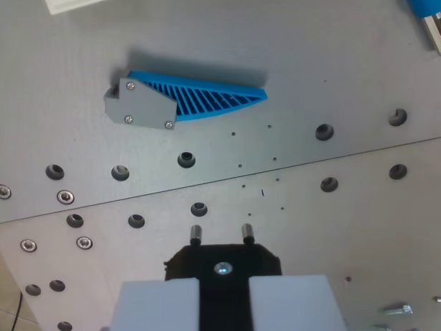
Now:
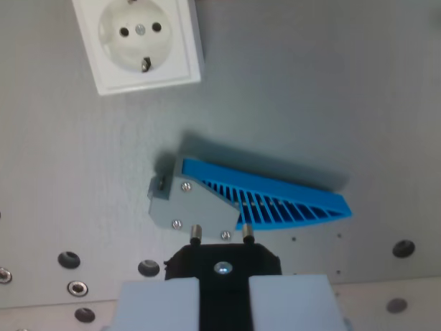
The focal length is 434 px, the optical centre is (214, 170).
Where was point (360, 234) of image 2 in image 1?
[286, 123]
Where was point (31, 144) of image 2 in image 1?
[9, 72]
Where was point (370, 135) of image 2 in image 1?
[278, 34]
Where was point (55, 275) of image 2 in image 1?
[45, 187]
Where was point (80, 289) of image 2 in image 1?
[68, 197]
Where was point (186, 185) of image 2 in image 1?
[130, 84]
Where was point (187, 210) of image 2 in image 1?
[135, 106]
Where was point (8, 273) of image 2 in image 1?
[8, 189]
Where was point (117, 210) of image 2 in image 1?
[86, 123]
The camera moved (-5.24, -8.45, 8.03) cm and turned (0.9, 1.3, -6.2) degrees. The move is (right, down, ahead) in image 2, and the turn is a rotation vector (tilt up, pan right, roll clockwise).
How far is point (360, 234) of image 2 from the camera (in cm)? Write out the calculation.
Same point in image 1: (286, 123)
Lens distortion: small
Corrected for the turn = (286, 123) rotated by (-0.9, -1.3, 6.2) degrees = (280, 138)
Parallax in y = 138 − 234 = -96 px
Pixels from centre = 138 − 170 = -32 px
Depth = (focal length × move down − pixels from centre × move ahead) ÷ parallax = (434 × (-8.45) − (-32) × 8.03) ÷ (-96) = (-3667.3 − (-256.96)) ÷ (-96) = -3410.34 ÷ (-96) = 35.5 cm
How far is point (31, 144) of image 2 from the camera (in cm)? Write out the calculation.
Same point in image 1: (9, 72)
Lens distortion: small
Corrected for the turn = (9, 72) rotated by (-0.9, -1.3, 6.2) degrees = (9, 56)
Parallax in y = 56 − 144 = -88 px
Pixels from centre = 56 − 170 = -114 px
Depth = (focal length × move down − pixels from centre × move ahead) ÷ parallax = (434 × (-8.45) − (-114) × 8.03) ÷ (-88) = (-3667.3 − (-915.42)) ÷ (-88) = -2751.88 ÷ (-88) = 31.3 cm
